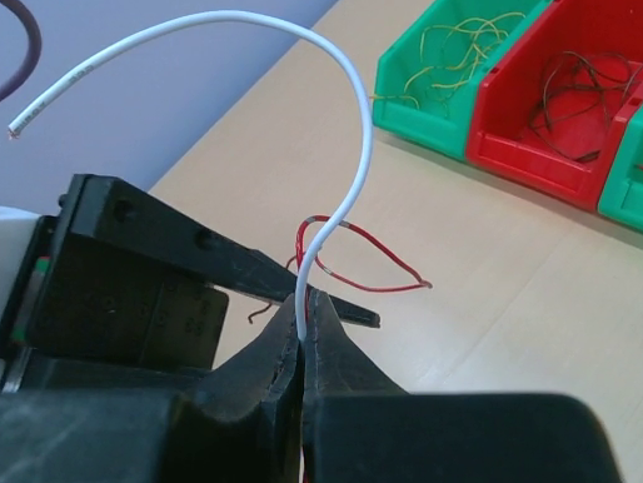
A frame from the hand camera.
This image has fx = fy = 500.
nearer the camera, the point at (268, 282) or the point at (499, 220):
the point at (268, 282)
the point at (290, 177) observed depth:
56.9 cm
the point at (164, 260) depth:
17.7 cm
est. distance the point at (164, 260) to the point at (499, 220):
31.4 cm
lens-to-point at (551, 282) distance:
36.4 cm
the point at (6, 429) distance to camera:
3.3 cm
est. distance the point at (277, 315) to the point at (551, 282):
30.3 cm
